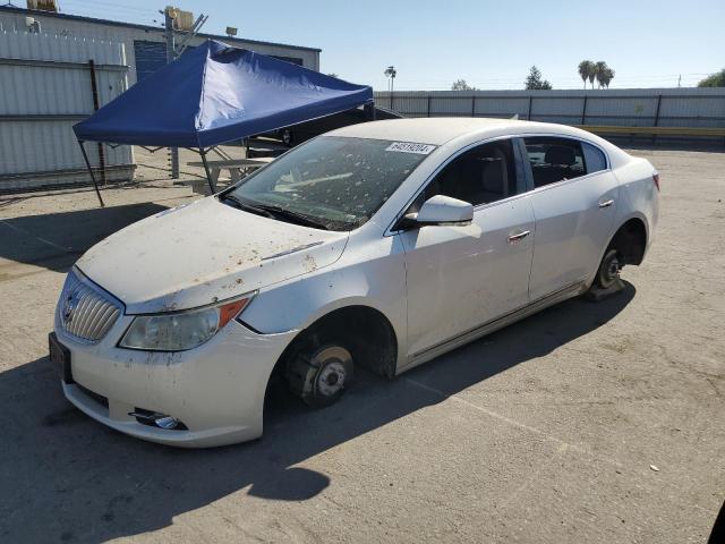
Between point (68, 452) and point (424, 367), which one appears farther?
point (424, 367)

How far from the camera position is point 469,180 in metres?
4.05

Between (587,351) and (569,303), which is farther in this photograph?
(569,303)

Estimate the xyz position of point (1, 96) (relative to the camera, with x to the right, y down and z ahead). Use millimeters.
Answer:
(-6770, -3284, 10938)

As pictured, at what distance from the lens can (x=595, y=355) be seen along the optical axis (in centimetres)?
438

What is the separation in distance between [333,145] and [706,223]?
7365 millimetres

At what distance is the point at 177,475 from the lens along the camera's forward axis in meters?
2.91

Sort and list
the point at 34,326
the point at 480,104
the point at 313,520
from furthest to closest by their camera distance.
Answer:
the point at 480,104 > the point at 34,326 > the point at 313,520

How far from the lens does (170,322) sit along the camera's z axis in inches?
111

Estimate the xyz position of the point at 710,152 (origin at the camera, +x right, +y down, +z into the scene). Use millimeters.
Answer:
(14464, -4963, 24203)

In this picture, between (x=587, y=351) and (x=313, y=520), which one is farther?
(x=587, y=351)

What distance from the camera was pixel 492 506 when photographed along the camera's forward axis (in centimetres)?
274

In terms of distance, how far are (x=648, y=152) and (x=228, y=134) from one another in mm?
21567

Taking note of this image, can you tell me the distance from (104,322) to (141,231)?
0.94 m

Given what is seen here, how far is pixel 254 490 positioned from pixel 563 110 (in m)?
34.3

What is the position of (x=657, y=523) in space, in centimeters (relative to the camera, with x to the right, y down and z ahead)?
(134, 114, 264)

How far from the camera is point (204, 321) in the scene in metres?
2.83

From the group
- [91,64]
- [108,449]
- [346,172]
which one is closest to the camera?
[108,449]

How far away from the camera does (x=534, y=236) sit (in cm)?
418

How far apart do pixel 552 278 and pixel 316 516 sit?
8.90ft

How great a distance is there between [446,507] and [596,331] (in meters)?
2.66

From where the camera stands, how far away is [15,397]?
11.8 feet

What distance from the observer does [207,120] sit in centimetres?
717
